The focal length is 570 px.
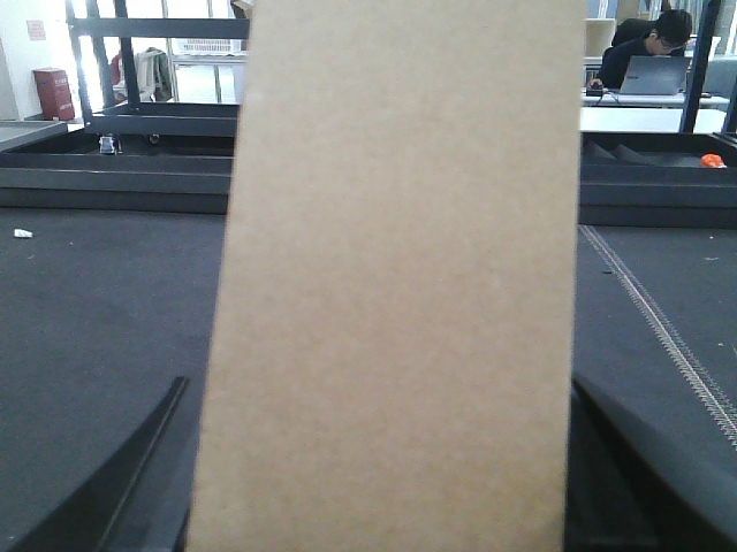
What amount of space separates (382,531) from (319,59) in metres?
0.07

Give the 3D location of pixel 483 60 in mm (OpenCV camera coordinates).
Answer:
(19, -32, 93)

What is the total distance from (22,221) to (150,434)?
4.060 feet

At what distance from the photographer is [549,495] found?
0.281 ft

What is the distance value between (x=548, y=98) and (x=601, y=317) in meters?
0.72

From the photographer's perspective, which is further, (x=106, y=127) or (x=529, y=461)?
(x=106, y=127)

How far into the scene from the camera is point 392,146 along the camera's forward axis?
92 mm

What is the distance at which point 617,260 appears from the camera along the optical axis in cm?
91.2

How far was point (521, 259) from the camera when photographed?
0.09 m

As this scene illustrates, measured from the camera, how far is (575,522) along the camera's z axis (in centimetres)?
8.4

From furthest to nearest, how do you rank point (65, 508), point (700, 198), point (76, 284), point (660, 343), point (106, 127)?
point (106, 127), point (700, 198), point (76, 284), point (660, 343), point (65, 508)

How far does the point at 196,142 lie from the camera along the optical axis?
1.76 metres

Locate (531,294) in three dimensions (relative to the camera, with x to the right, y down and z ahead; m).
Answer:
(0.025, 0.006, 0.088)

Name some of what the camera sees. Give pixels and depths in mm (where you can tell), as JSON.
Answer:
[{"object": "seated person", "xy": [651, 52]}, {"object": "conveyor", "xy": [93, 299], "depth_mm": 804}, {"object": "cardboard box", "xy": [397, 289], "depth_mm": 89}]

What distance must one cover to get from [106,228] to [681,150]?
163.4 centimetres

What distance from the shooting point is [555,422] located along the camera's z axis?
0.285ft

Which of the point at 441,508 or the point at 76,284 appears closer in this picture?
the point at 441,508

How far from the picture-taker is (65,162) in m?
1.28
